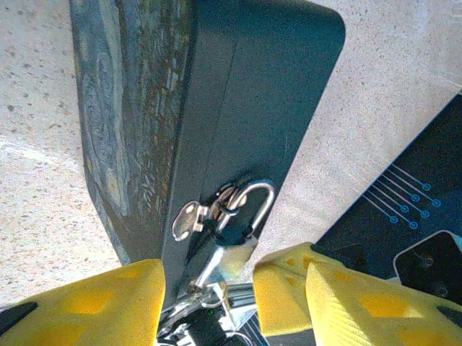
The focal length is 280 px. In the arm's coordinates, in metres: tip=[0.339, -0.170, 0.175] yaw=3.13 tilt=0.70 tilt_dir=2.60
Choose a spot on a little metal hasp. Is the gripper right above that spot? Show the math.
Little metal hasp: at (191, 216)
Where the gripper would land: (182, 205)
Error right in the image: about 0.003 m
Error up in the image: about -0.009 m
Image right, in the arm's axes = (cos(yaw), sin(yaw)) = (cos(3.13), sin(3.13)) = (-1.000, 0.012)
Image up, in the arm's axes = (-sin(yaw), cos(yaw)) = (-0.012, -1.000)
Move = error right * image right + error up * image up = 0.003 * (-1.000, 0.012) + (-0.009) * (-0.012, -1.000) = (-0.003, 0.009) m
Target = tip + move = (0.339, -0.170) + (-0.003, 0.009) = (0.336, -0.161) m
Length of the move = sqrt((-0.003)^2 + 0.009^2) = 0.009 m
Lined up (within 0.02 m)? 0.009 < 0.02, so yes
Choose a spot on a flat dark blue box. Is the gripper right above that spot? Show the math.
Flat dark blue box: at (238, 94)
Where the gripper would land: (182, 205)
Error right in the image: about 0.029 m
Error up in the image: about 0.040 m
Image right, in the arm's axes = (cos(yaw), sin(yaw)) = (cos(3.13), sin(3.13)) = (-1.000, 0.012)
Image up, in the arm's axes = (-sin(yaw), cos(yaw)) = (-0.012, -1.000)
Move = error right * image right + error up * image up = 0.029 * (-1.000, 0.012) + 0.040 * (-0.012, -1.000) = (-0.029, -0.040) m
Target = tip + move = (0.339, -0.170) + (-0.029, -0.040) = (0.310, -0.210) m
Length of the move = sqrt((-0.029)^2 + (-0.040)^2) = 0.049 m
Lined up (within 0.02 m)? 0.049 >= 0.02, so no
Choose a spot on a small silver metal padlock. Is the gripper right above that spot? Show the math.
Small silver metal padlock: at (237, 259)
Where the gripper would land: (182, 205)
Error right in the image: about 0.018 m
Error up in the image: about -0.045 m
Image right, in the arm's axes = (cos(yaw), sin(yaw)) = (cos(3.13), sin(3.13)) = (-1.000, 0.012)
Image up, in the arm's axes = (-sin(yaw), cos(yaw)) = (-0.012, -1.000)
Move = error right * image right + error up * image up = 0.018 * (-1.000, 0.012) + (-0.045) * (-0.012, -1.000) = (-0.017, 0.045) m
Target = tip + move = (0.339, -0.170) + (-0.017, 0.045) = (0.322, -0.125) m
Length of the move = sqrt((-0.017)^2 + 0.045^2) = 0.048 m
Lined up (within 0.02 m)? 0.048 >= 0.02, so no
